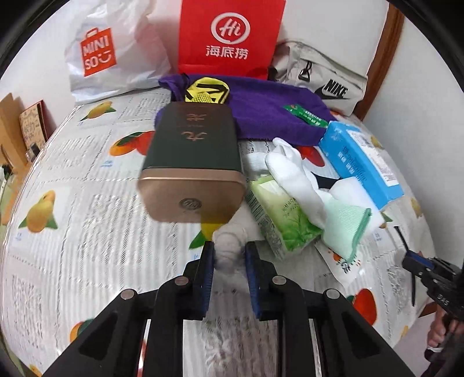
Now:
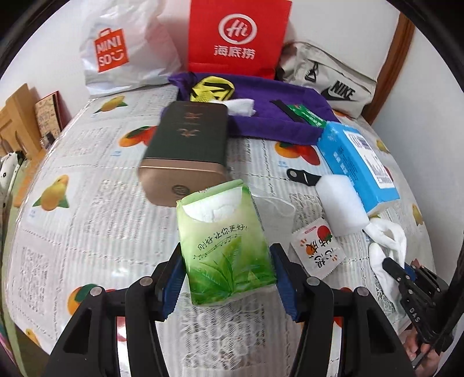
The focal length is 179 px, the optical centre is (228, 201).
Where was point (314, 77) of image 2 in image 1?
[307, 76]
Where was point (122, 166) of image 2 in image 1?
[114, 178]
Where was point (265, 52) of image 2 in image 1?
[258, 51]
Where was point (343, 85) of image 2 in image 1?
[336, 83]
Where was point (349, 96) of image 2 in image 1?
[342, 94]
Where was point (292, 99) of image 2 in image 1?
[288, 99]
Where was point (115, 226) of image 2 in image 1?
[114, 249]
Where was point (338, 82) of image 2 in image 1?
[331, 80]
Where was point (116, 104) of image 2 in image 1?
[104, 110]
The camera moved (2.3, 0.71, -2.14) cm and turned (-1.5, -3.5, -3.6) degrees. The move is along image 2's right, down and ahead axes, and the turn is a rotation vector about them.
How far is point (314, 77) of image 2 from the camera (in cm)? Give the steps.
Match in image 1: (307, 76)
Lens distortion: too large to triangulate
Estimated depth ≈ 35.2 cm
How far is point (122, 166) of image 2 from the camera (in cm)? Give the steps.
Match in image 1: (114, 178)
Lens distortion: too large to triangulate
Estimated depth ≈ 20.7 cm
